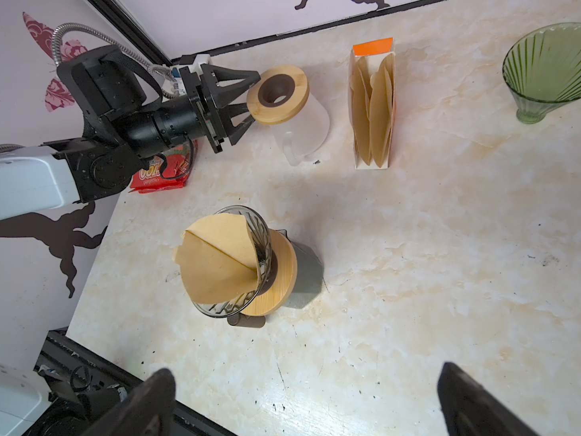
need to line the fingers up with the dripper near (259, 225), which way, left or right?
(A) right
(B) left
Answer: (B)
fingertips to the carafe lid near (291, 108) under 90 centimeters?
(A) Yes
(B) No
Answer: (A)
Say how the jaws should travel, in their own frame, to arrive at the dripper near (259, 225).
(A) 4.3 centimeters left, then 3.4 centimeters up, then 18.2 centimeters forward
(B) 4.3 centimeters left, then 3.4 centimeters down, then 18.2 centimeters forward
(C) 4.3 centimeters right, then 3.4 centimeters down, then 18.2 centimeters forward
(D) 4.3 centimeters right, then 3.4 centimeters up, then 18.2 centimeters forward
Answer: (B)
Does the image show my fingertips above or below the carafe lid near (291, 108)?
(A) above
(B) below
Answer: (B)
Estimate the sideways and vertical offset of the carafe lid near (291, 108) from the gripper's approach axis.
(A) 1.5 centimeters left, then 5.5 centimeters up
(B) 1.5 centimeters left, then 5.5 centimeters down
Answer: (A)
